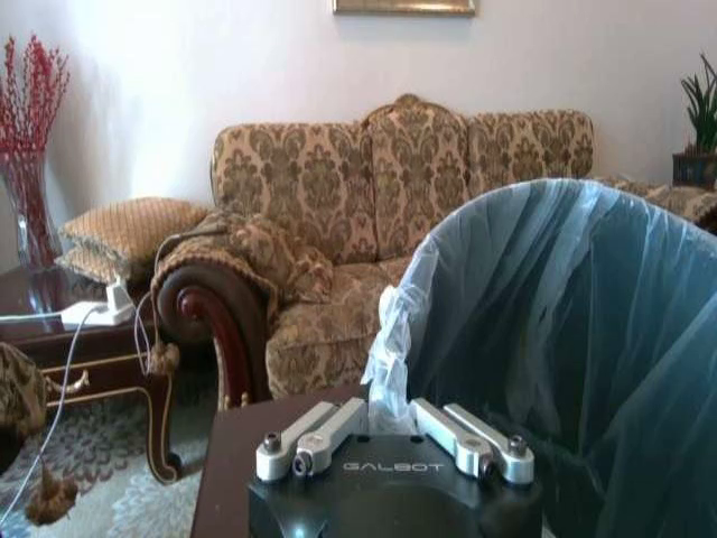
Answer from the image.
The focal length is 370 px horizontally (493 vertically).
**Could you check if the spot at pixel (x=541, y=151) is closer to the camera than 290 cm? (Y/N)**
Y

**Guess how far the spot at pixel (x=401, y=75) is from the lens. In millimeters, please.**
Roughly 2040 mm from the viewpoint.

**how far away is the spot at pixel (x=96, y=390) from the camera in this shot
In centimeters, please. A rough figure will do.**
Maybe 124 cm.

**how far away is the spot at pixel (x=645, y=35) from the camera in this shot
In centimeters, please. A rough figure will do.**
231 cm, roughly.

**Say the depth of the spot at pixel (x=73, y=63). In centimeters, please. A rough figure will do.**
I'd estimate 170 cm.

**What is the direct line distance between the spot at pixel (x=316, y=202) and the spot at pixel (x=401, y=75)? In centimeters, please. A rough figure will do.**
They're about 79 cm apart.

